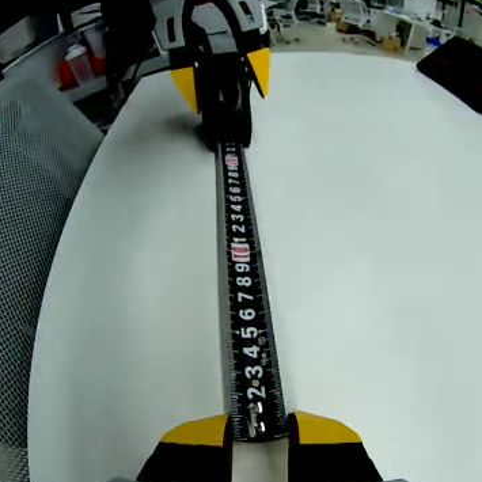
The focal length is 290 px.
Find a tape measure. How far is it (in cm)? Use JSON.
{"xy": [260, 416], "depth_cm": 11.6}
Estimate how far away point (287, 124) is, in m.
0.271
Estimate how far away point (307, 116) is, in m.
0.280
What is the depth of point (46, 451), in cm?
11.2
